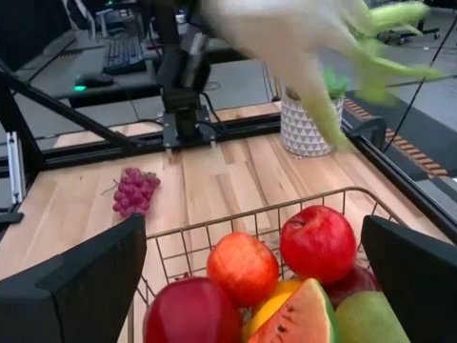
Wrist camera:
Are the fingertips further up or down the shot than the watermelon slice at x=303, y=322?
up
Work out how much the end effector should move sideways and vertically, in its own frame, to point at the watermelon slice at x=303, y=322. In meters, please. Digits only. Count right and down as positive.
[+0.039, +0.111]
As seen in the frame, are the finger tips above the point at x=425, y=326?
yes
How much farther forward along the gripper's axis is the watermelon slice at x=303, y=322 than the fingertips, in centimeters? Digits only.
6.3
